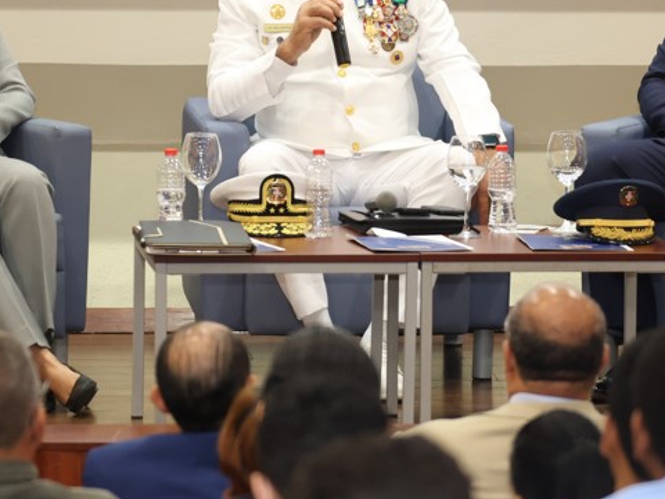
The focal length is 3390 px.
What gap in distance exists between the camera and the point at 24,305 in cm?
810

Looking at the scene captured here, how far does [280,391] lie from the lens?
14.0 ft

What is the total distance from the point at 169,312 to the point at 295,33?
2173mm

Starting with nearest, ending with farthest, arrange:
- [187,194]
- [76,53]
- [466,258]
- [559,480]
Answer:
[559,480]
[466,258]
[187,194]
[76,53]

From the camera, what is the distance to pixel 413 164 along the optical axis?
355 inches

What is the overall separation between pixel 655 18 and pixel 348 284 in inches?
116

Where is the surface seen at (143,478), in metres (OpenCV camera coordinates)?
(-0.28, 0.34, 5.03)

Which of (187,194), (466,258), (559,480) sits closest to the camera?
(559,480)

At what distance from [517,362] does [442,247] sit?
217 centimetres

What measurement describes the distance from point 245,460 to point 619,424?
53cm

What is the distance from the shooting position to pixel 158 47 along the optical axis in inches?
434

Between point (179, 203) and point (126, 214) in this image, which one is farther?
point (126, 214)

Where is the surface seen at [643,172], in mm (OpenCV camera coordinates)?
(807, -200, 8798)

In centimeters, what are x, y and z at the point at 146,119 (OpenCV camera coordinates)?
(-62, -43, 1125)

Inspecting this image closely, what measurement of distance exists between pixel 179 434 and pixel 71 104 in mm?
6197

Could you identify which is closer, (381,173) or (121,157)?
(381,173)

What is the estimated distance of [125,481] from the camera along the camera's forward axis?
5035mm

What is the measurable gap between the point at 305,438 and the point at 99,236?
23.7ft

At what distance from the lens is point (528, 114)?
11.5 m

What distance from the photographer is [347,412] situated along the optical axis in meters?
4.17

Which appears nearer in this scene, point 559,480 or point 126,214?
point 559,480

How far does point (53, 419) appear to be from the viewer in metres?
7.84

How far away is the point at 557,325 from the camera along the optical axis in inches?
212
